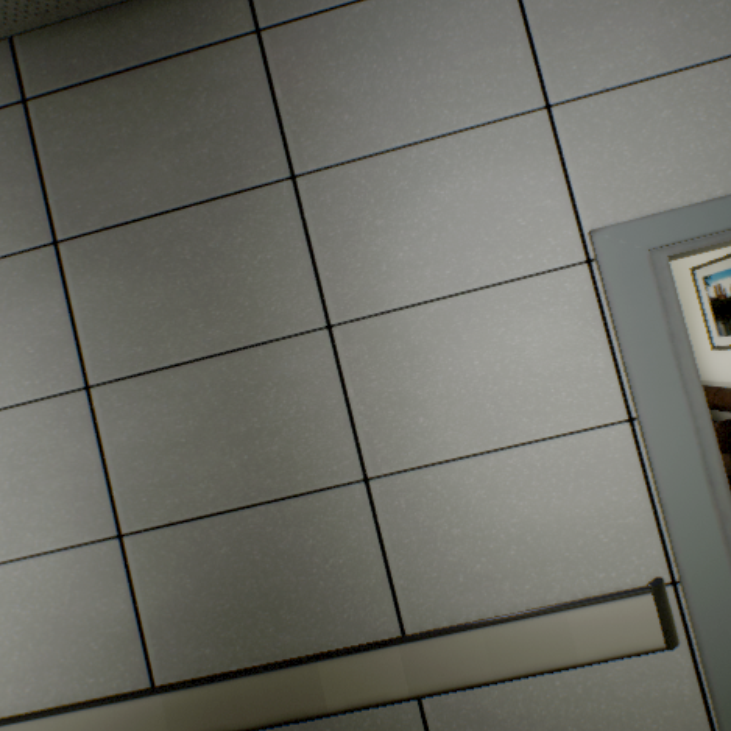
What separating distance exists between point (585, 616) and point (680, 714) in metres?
0.41

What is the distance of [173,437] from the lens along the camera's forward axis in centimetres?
164

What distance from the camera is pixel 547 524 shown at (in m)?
1.48

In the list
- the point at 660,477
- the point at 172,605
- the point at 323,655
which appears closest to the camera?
the point at 660,477

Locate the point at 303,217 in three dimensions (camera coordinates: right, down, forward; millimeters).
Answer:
(-192, -469, 1573)

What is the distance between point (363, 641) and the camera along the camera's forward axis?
1558 millimetres

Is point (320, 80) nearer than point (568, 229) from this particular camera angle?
No

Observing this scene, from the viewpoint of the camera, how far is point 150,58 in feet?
5.37

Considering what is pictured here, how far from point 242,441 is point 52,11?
1.49m

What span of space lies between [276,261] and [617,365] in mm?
1094

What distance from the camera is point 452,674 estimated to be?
1478mm

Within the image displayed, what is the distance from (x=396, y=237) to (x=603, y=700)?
1514 mm

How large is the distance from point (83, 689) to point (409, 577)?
1.11 metres

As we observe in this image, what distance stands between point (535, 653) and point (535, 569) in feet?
0.75

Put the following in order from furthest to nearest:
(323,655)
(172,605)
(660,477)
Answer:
(172,605) > (323,655) > (660,477)

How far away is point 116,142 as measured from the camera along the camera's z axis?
166 centimetres

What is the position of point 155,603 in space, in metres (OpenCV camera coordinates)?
(-0.66, 0.75, 1.65)

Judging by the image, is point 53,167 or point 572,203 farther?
point 53,167

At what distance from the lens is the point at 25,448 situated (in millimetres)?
1705

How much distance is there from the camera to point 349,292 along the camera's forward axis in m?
1.55

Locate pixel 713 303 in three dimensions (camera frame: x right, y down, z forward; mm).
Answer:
(3523, -633, 4821)

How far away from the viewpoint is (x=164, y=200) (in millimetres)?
1635
